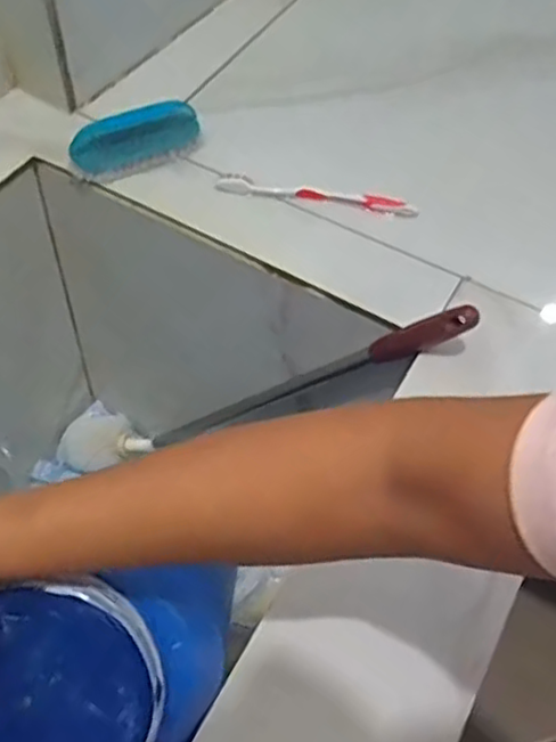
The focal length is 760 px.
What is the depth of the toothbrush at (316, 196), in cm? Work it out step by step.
Edges: (215, 182), (415, 208)
Real size across the line of sight ≈ 18.1 cm
Apparent size = √((415 - 215)² + (208 - 182)²) = 202 px
Distance from the camera = focal length × real size / apparent size = 760 × 18.1 / 202 = 68.1 cm
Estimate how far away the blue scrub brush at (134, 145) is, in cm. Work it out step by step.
Edges: (69, 160), (198, 119)
Real size across the line of sight ≈ 12.4 cm
Apparent size = √((198 - 69)² + (160 - 119)²) = 135 px
Distance from the camera = focal length × real size / apparent size = 760 × 12.4 / 135 = 69.8 cm
